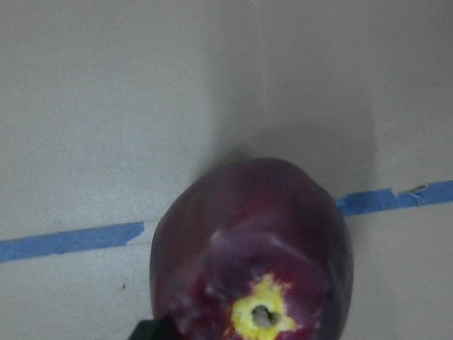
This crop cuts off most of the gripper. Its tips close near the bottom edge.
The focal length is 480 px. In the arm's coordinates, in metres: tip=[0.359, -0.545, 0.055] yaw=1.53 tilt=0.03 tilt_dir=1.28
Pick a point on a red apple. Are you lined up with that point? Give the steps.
Red apple: at (253, 263)
Where the gripper would land: (310, 325)
Gap right in the image ≈ -0.018 m
Gap up in the image ≈ 0.027 m
Image right, in the arm's axes = (cos(yaw), sin(yaw)) = (cos(1.53), sin(1.53)) = (0.041, 0.999)
Image up, in the arm's axes = (-sin(yaw), cos(yaw)) = (-0.999, 0.041)
Move = gap right × image right + gap up × image up = -0.018 × (0.041, 0.999) + 0.027 × (-0.999, 0.041) = (-0.028, -0.017) m
Goal = tip + move = (0.359, -0.545) + (-0.028, -0.017) = (0.331, -0.562) m
Length of the move = √((-0.028)² + (-0.017)²) = 0.033 m
Lined up (within 0.02 m)? 0.033 ≥ 0.02, so no
